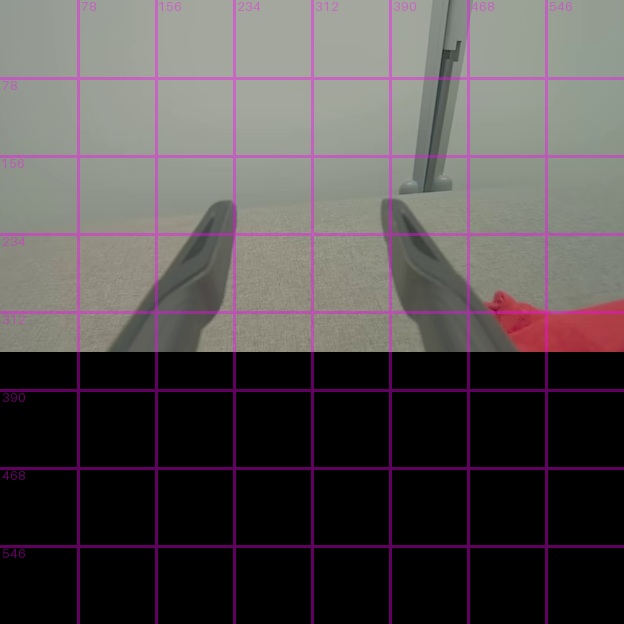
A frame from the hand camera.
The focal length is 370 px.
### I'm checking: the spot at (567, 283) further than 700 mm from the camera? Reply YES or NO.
NO

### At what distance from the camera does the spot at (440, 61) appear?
660 mm

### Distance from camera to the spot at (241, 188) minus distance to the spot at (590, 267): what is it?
408 mm

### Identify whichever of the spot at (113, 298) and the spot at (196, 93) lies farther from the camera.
the spot at (196, 93)

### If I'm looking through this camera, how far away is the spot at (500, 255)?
303 mm

